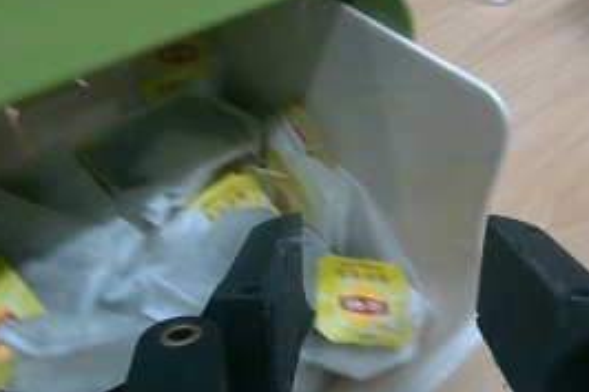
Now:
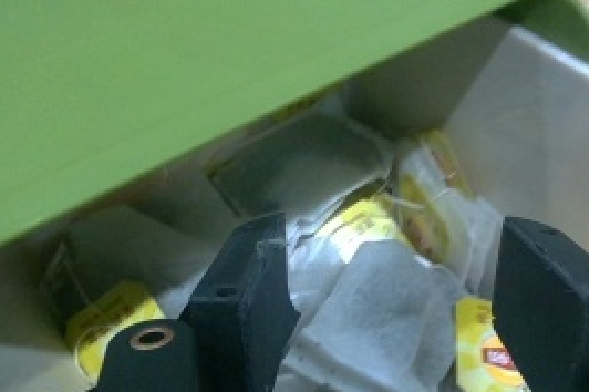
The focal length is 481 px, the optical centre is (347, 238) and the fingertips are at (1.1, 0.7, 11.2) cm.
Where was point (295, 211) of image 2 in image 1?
[163, 184]
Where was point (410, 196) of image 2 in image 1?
[277, 167]
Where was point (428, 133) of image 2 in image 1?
[289, 110]
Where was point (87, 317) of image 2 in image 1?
out of view
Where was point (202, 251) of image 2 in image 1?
[68, 224]
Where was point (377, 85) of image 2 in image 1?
[242, 67]
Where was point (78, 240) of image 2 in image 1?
out of view
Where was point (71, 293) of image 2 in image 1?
out of view
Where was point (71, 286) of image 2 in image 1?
out of view
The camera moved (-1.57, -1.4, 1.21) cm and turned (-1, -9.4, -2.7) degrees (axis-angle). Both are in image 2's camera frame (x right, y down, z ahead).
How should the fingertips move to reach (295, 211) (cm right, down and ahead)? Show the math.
In image 1: (163, 184)
Lens distortion: small
Corrected for the turn = (163, 184) rotated by (1, 9.4, 2.7) degrees = (251, 172)
Shift in x = 251 - 295 = -44 px
Pixels from centre = 251 - 347 = -96 px
Depth = (focal length * move right - pixels from centre * move ahead) / shift = (481 * (-1.57) - (-96) * 1.21) / (-44) = (-755.17 - (-116.16)) / (-44) = -639.01 / (-44) = 14.5 cm
Right of the camera = (x - centre x) * depth / focal length = (295 - 347) * 14.5 / 481 = -1.6 cm
Down from the camera = (y - centre y) * depth / focal length = (211 - 238) * 14.5 / 481 = -0.8 cm
Offset = (right, down, depth) - fingertips = (-1.6, -0.8, 14.5) - (1.1, 0.7, 11.2) = (-2.7, -1.5, 3.3) cm
Between the fingers? no
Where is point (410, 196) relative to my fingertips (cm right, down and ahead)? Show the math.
In image 1: (277, 167)
Lens distortion: small
Corrected for the turn = (277, 167) rotated by (1, 9.4, 2.7) degrees = (360, 158)
Shift in x = 360 - 410 = -50 px
Pixels from centre = 360 - 347 = 13 px
Depth = (focal length * move right - pixels from centre * move ahead) / shift = (481 * (-1.57) - 13 * 1.21) / (-50) = (-755.17 - 15.73) / (-50) = -770.9 / (-50) = 15.4 cm
Right of the camera = (x - centre x) * depth / focal length = (410 - 347) * 15.4 / 481 = 2.0 cm
Down from the camera = (y - centre y) * depth / focal length = (196 - 238) * 15.4 / 481 = -1.3 cm
Offset = (right, down, depth) - fingertips = (2.0, -1.3, 15.4) - (1.1, 0.7, 11.2) = (0.9, -2.0, 4.2) cm
Between the fingers? no
